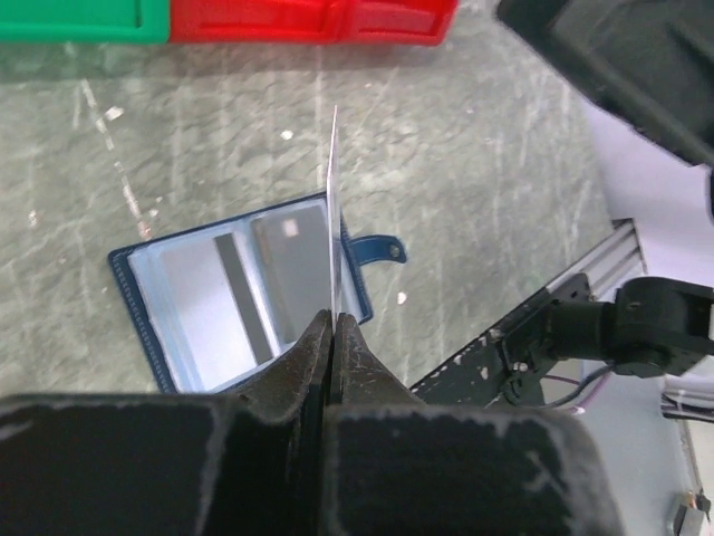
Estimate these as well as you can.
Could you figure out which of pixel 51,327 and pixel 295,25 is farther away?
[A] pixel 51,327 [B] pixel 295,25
B
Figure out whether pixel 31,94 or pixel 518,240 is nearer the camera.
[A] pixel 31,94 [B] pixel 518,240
A
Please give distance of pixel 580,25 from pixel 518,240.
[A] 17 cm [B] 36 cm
B
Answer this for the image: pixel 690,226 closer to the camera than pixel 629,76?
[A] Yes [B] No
B
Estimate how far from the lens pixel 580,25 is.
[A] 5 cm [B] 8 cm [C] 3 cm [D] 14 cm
D
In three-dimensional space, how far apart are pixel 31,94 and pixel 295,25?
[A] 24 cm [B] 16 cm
B
